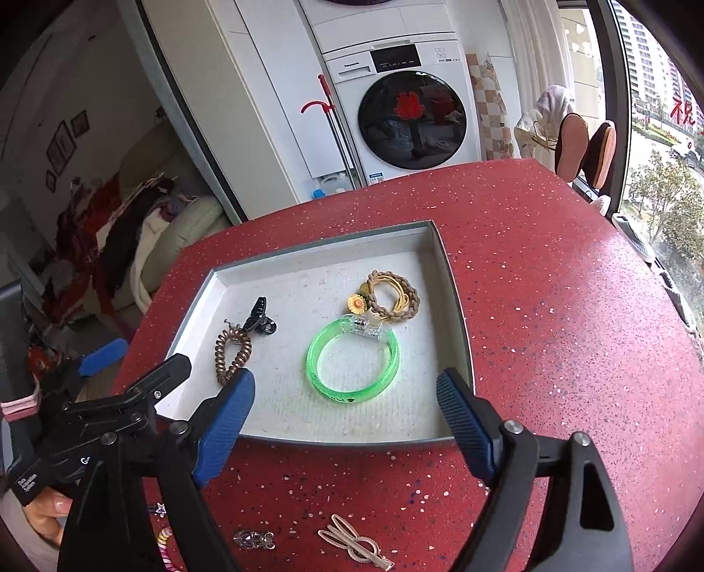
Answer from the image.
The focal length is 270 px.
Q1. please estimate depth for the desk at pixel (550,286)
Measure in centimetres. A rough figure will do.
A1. That's 20 cm.

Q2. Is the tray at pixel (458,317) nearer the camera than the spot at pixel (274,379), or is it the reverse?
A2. It looks like the tray at pixel (458,317) is nearer.

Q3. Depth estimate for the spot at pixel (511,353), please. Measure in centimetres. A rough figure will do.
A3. It's about 18 cm away.

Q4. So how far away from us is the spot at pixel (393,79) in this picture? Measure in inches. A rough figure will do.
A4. 33 in.

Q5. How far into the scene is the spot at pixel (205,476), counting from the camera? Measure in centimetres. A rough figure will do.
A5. Its depth is about 6 cm.

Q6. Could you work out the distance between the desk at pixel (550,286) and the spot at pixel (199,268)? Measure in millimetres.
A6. About 522 mm apart.

